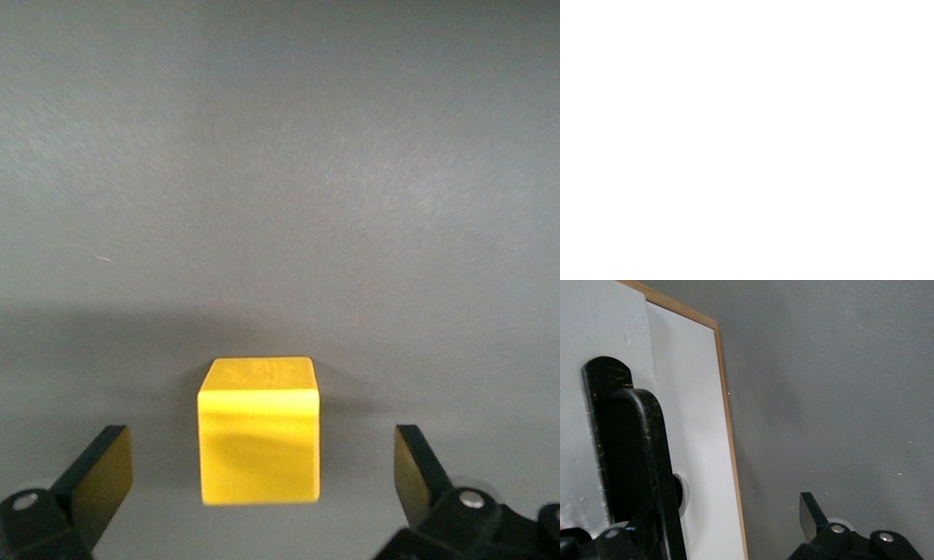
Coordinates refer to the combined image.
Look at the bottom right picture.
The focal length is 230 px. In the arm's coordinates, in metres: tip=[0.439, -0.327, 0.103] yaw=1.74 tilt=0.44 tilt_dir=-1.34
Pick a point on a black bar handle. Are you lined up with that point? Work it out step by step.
Black bar handle: at (630, 455)
Where the gripper would land: (781, 465)
Offset right in the image ≈ -0.049 m
Offset up in the image ≈ 0.046 m
Image right, in the arm's axes = (cos(yaw), sin(yaw)) = (cos(1.74), sin(1.74)) = (-0.168, 0.986)
Image up, in the arm's axes = (-sin(yaw), cos(yaw)) = (-0.986, -0.168)
Move = offset right × image right + offset up × image up = -0.049 × (-0.168, 0.986) + 0.046 × (-0.986, -0.168) = (-0.037, -0.056) m
Goal = tip + move = (0.439, -0.327) + (-0.037, -0.056) = (0.402, -0.383) m
Distance to move = √((-0.037)² + (-0.056)²) = 0.067 m
Lined up (within 0.02 m)? 0.067 ≥ 0.02, so no
